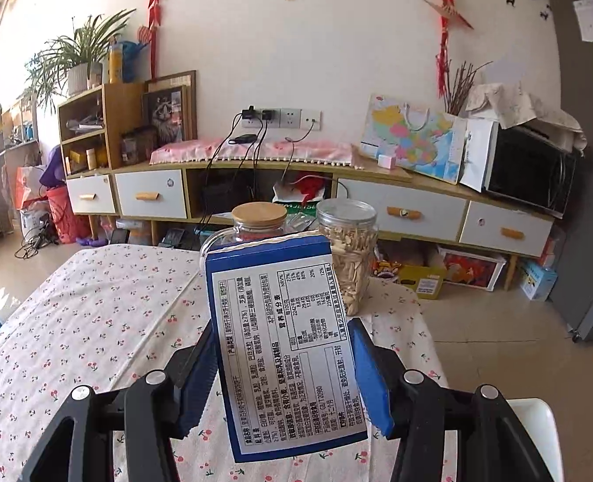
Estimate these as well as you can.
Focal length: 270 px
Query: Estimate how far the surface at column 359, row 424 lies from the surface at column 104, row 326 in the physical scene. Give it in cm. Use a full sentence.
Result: distance from the surface at column 104, row 326 to the surface at column 359, row 424 is roughly 39.9 centimetres
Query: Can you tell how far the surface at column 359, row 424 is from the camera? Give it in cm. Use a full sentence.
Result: The z-distance from the camera to the surface at column 359, row 424 is 8.9 centimetres.
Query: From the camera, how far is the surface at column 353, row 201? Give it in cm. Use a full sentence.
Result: The distance between the lens and the surface at column 353, row 201 is 39.0 centimetres.
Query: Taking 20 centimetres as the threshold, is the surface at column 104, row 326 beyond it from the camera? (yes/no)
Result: yes
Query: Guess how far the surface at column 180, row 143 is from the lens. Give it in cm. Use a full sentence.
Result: From the lens, the surface at column 180, row 143 is about 105.8 centimetres away.
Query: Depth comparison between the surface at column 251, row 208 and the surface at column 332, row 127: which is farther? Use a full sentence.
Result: Comparing how far the surface at column 251, row 208 and the surface at column 332, row 127 are from the camera, the farther is the surface at column 332, row 127.
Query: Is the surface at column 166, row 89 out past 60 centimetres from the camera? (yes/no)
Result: yes
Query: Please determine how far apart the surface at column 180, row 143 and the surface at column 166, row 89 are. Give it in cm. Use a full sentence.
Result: The surface at column 180, row 143 and the surface at column 166, row 89 sit about 31.1 centimetres from each other.
